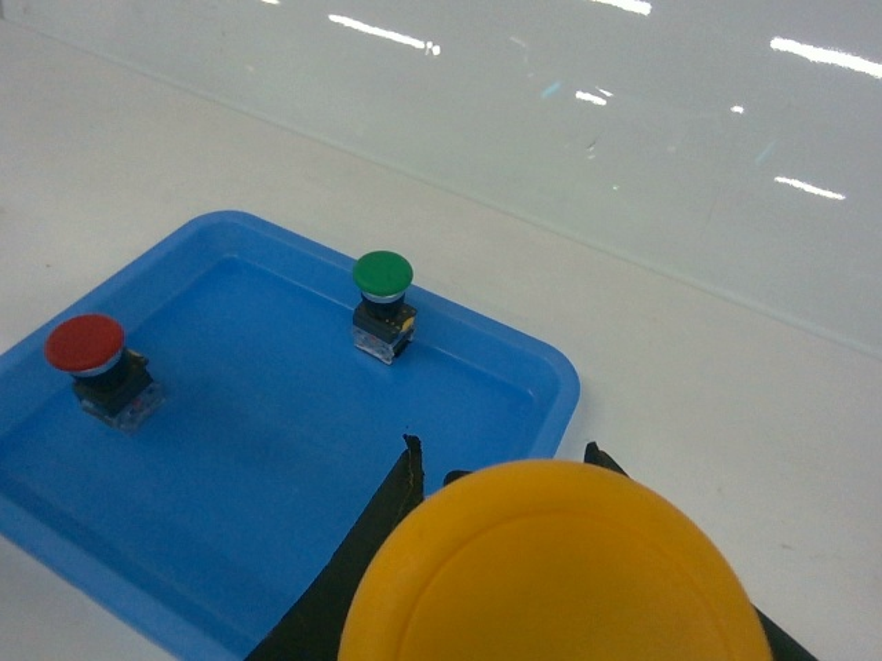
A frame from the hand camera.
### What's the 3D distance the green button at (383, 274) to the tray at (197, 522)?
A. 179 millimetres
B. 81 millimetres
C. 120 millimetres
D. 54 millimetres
A

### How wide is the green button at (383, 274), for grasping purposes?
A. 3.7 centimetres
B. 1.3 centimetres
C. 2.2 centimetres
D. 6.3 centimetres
A

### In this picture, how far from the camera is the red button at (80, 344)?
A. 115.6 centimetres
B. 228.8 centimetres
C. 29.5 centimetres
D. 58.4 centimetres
C

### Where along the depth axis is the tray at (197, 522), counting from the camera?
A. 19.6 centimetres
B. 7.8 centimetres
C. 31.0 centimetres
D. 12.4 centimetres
C

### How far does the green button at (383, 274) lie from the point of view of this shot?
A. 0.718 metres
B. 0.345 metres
B

